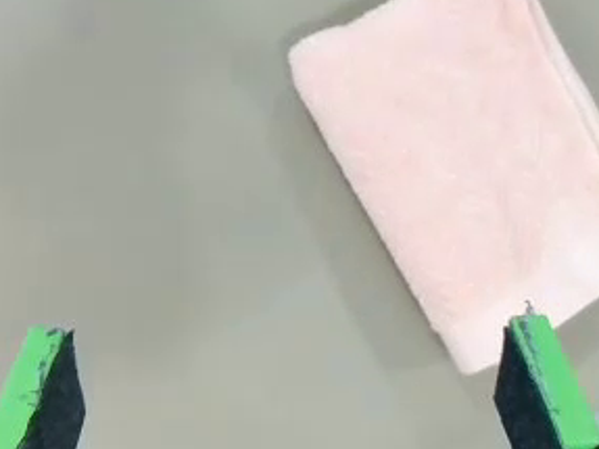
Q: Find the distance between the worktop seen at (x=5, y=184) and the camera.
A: Estimated at 540 mm.
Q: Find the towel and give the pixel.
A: (x=472, y=161)
